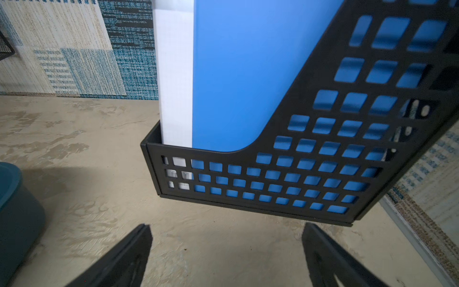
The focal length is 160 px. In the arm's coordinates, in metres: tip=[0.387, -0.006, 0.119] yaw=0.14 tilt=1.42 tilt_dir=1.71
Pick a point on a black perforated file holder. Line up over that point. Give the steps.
Black perforated file holder: at (345, 148)
Going straight down, the gripper lands: below the image
Gap right in the image: about 0.103 m
Gap up in the image: about 0.065 m
Image right, in the arm's axes = (cos(yaw), sin(yaw)) = (cos(0.14), sin(0.14)) = (0.990, 0.140)
Image up, in the arm's axes = (-sin(yaw), cos(yaw)) = (-0.140, 0.990)
Move = gap right * image right + gap up * image up = 0.103 * (0.990, 0.140) + 0.065 * (-0.140, 0.990) = (0.093, 0.079) m
New position = tip + move = (0.387, -0.006) + (0.093, 0.079) = (0.480, 0.073) m
Distance to move = sqrt(0.093^2 + 0.079^2) = 0.122 m
Lined up before moving (within 0.02 m)? 0.122 >= 0.02, so no
